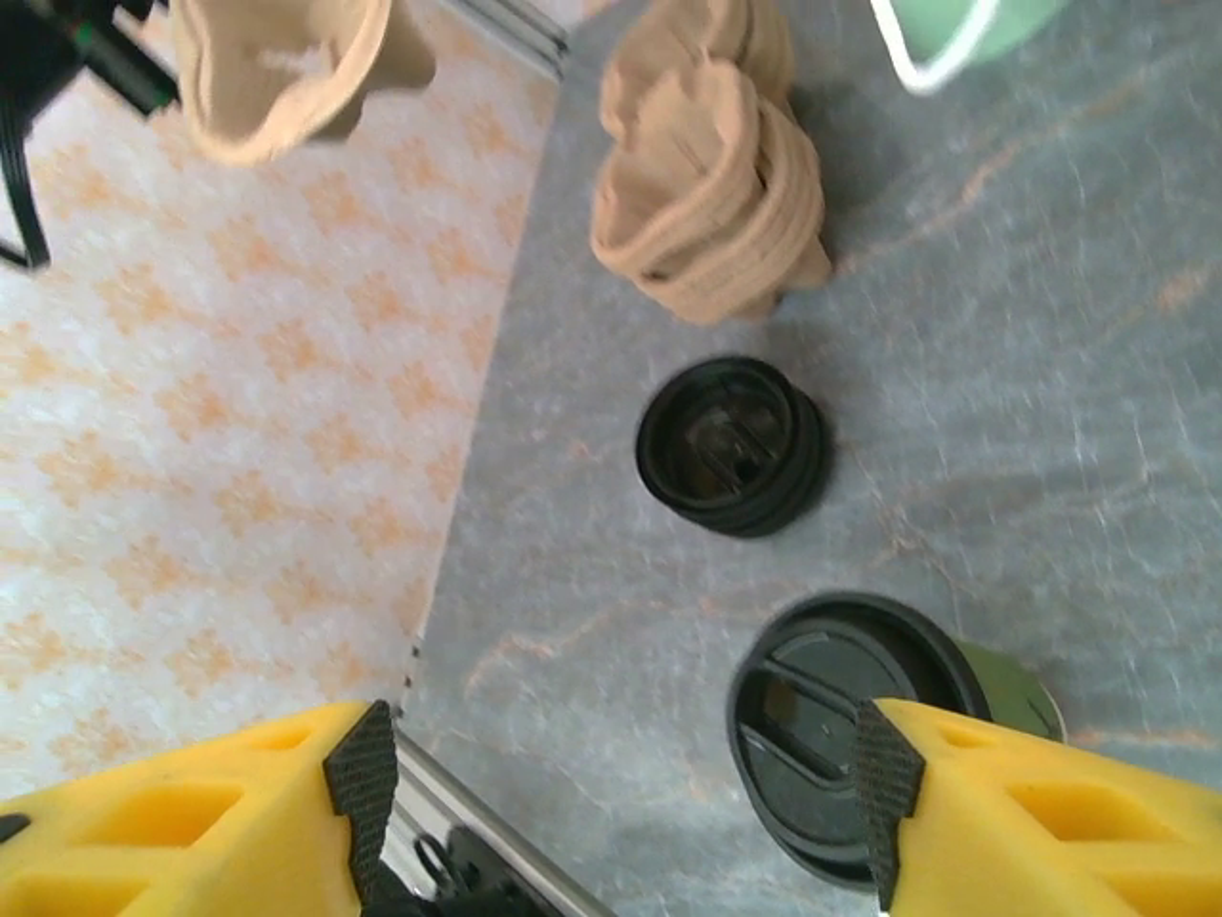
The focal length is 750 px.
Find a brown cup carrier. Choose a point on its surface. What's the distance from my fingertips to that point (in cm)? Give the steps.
Where the fingertips would meet: pixel (621, 733), depth ~ 9.3 cm
Brown cup carrier: pixel (252, 100), depth ~ 26.1 cm
Ahead = object depth - fingertip depth = 26.1 - 9.3 = 16.8 cm
Right of the fingertips ~ -13.0 cm
Down from the fingertips ~ -16.0 cm
Straight-line distance = sqrt(ahead**2 + right**2 + down**2) = sqrt(16.8**2 + (-13.0)**2 + (-16.0)**2) = 26.6 cm
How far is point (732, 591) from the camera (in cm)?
42.6
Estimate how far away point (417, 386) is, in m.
0.75
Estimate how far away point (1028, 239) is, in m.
0.34
